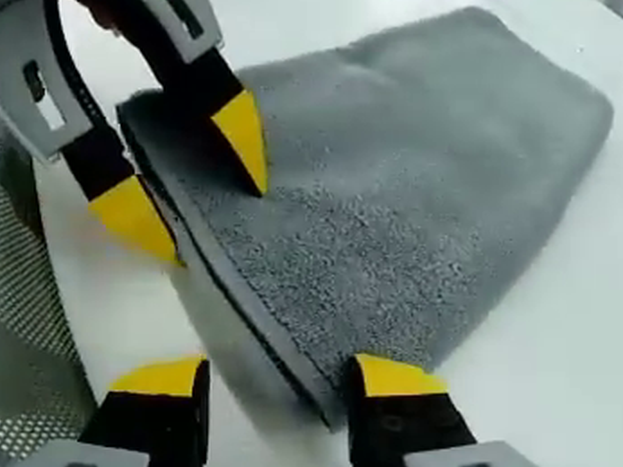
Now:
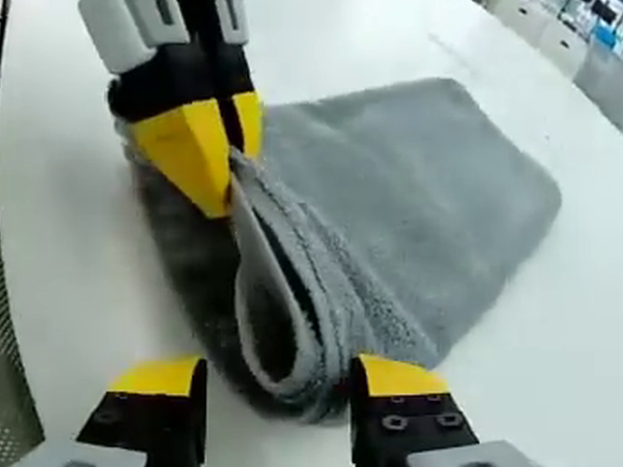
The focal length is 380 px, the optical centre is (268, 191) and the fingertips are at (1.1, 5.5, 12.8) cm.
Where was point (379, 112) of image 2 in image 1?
[412, 48]
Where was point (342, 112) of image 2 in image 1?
[374, 52]
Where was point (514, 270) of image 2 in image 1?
[571, 191]
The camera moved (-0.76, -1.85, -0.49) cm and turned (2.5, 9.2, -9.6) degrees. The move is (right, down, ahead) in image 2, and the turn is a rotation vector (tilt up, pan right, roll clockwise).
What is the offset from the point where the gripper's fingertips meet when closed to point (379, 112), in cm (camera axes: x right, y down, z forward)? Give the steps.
In image 1: (412, 48)
Lens distortion: too large to triangulate
Estimated depth ≈ 29.6 cm
Right of the camera ≈ 9.0 cm
Down from the camera ≈ -6.4 cm
Offset = (right, down, depth) − fingertips = (9.0, -6.4, 29.6) − (1.1, 5.5, 12.8) = (7.9, -11.9, 16.8) cm
Between the fingers? no
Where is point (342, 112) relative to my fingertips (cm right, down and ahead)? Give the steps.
In image 1: (374, 52)
Lens distortion: too large to triangulate
Estimated depth ≈ 27.9 cm
Right of the camera ≈ 5.5 cm
Down from the camera ≈ -6.0 cm
Offset = (right, down, depth) − fingertips = (5.5, -6.0, 27.9) − (1.1, 5.5, 12.8) = (4.4, -11.5, 15.1) cm
Between the fingers? no
